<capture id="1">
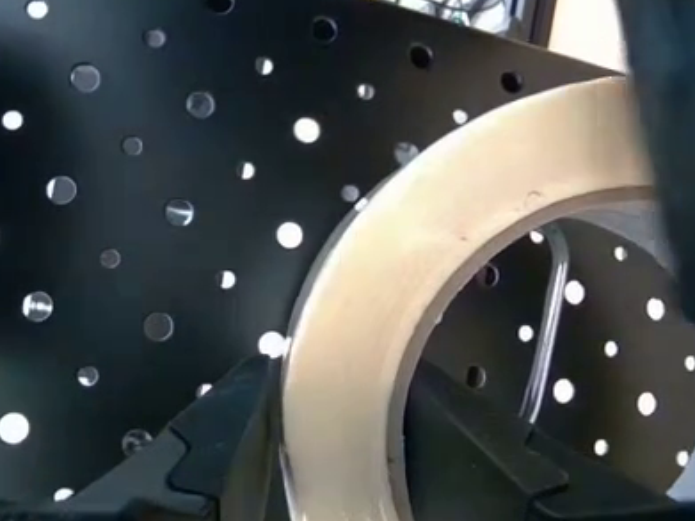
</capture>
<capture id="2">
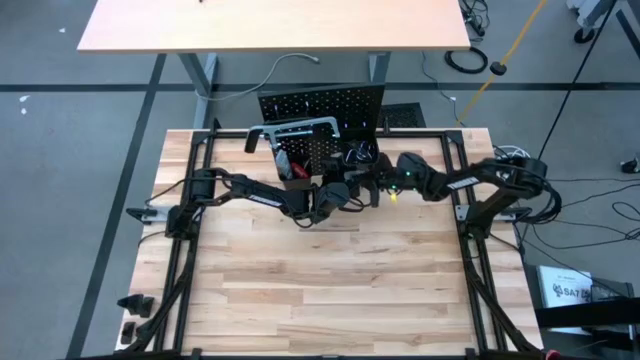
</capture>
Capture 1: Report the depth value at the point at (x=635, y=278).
16.2 cm

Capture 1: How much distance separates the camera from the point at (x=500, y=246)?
9.2 cm

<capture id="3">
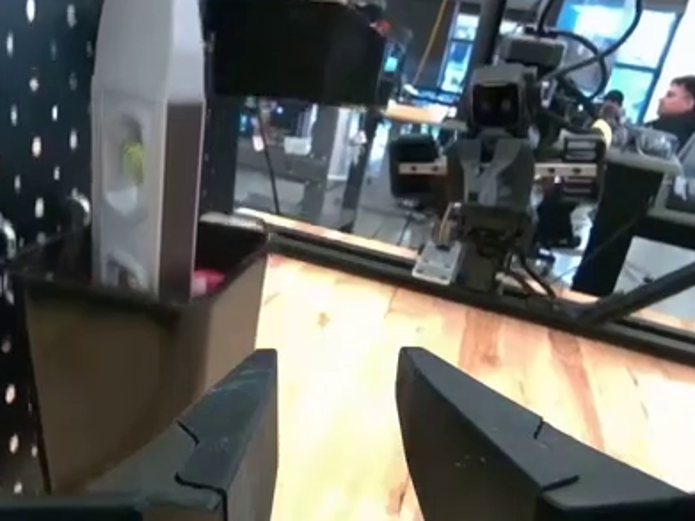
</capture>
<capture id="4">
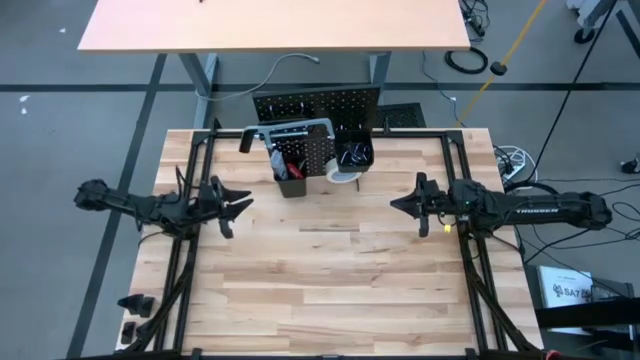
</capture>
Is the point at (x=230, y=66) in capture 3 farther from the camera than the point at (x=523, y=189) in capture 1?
Yes

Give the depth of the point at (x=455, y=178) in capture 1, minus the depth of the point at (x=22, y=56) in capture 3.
-11.3 cm

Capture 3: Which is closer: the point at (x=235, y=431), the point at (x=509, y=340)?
The point at (x=235, y=431)

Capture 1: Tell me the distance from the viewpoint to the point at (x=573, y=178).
9.3 cm

